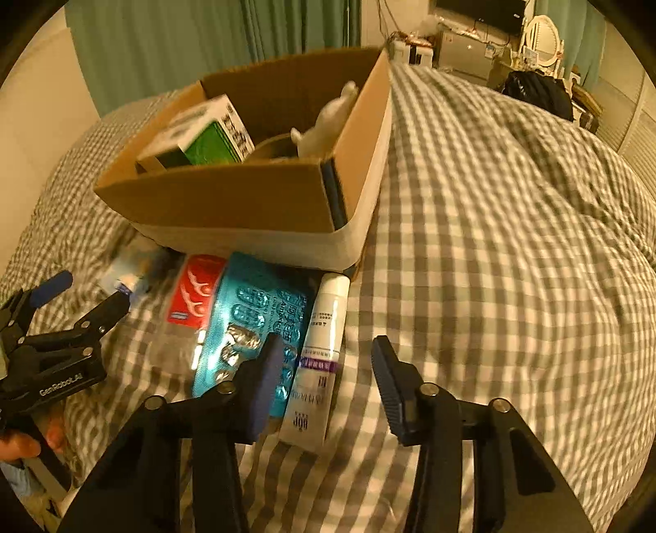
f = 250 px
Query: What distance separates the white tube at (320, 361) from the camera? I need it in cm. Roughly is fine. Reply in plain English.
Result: The distance from the camera to the white tube at (320, 361) is 14 cm.
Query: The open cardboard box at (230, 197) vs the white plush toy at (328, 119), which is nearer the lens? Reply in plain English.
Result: Comparing the open cardboard box at (230, 197) and the white plush toy at (328, 119), the smaller distance from the camera belongs to the open cardboard box.
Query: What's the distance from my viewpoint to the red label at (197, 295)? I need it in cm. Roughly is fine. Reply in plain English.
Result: The camera is separated from the red label at (197, 295) by 14 cm.
